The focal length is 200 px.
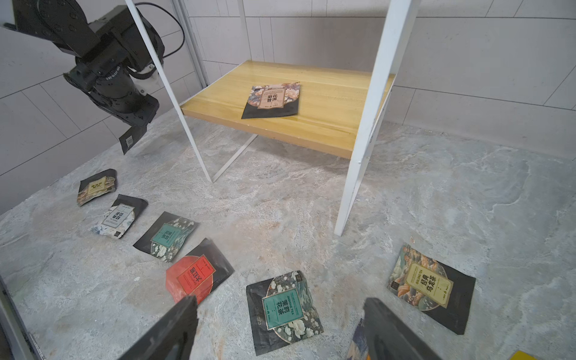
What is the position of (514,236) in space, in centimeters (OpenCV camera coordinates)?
(35.6, 6.4, 30.4)

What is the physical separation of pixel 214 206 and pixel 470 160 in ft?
1.730

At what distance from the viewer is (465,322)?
24.6cm

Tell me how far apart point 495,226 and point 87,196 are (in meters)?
0.799

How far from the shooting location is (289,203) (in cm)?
39.4

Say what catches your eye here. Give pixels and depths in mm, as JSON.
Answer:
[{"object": "shelf", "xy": [274, 99], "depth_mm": 309}]

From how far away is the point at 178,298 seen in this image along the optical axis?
0.990 feet

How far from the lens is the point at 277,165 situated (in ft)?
1.534

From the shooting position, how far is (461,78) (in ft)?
1.361

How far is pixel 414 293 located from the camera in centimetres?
27.1

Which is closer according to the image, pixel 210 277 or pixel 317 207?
pixel 210 277

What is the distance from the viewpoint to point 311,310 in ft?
0.898

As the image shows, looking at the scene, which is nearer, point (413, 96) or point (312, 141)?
point (312, 141)

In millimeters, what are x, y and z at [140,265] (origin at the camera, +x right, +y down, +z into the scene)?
(-237, 119, 345)

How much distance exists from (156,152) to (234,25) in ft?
1.414

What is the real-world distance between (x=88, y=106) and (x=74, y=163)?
16.1cm

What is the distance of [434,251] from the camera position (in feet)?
0.996

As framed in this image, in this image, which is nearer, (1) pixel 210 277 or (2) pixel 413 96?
(1) pixel 210 277
